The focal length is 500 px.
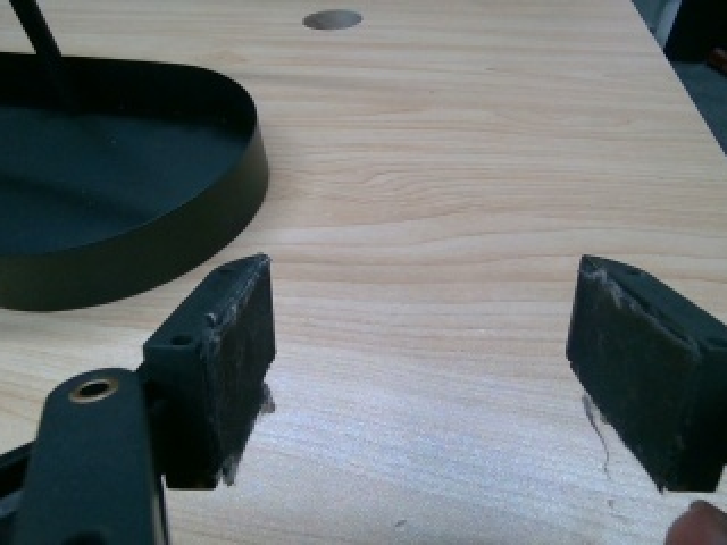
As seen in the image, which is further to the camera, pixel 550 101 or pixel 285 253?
pixel 550 101

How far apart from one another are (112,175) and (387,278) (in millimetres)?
158

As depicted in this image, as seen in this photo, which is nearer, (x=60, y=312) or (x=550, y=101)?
(x=60, y=312)

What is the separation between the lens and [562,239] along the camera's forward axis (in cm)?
20.5

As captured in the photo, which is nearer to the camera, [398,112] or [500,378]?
[500,378]

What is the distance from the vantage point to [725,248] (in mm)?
196

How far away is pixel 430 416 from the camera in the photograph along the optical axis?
152 millimetres

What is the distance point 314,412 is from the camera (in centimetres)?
15.5

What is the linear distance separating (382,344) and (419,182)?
0.320 feet

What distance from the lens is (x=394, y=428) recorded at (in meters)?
0.150

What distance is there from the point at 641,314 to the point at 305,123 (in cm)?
24.1

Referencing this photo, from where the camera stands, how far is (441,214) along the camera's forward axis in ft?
0.726

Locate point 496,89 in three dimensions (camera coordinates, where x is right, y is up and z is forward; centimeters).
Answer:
(8.3, 11.5, 30.6)

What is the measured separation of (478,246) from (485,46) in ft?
0.726

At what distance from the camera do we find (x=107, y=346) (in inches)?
7.02

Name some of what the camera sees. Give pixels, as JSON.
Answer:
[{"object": "hole cover", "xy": [335, 21]}]

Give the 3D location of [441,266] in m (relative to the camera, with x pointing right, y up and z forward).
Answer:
(0.032, 0.002, 0.197)

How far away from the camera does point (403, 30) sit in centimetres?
38.7
